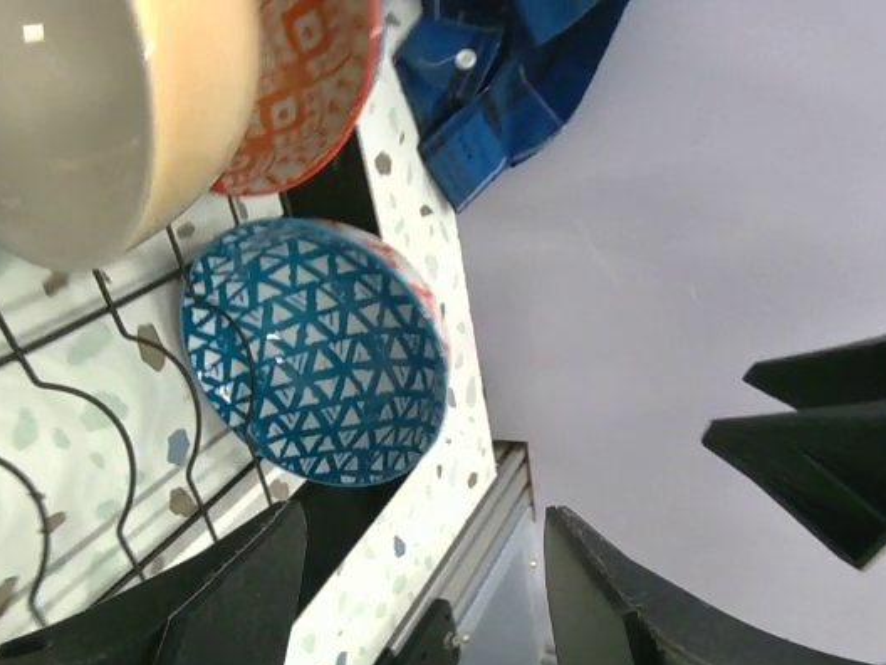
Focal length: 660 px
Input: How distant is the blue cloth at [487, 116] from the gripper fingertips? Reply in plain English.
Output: I estimate 38.7 cm.
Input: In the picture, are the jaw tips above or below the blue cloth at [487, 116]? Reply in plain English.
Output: The jaw tips appear below the blue cloth at [487, 116] in the picture.
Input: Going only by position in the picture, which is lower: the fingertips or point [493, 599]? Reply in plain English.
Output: In the picture, point [493, 599] appears lower than the fingertips.
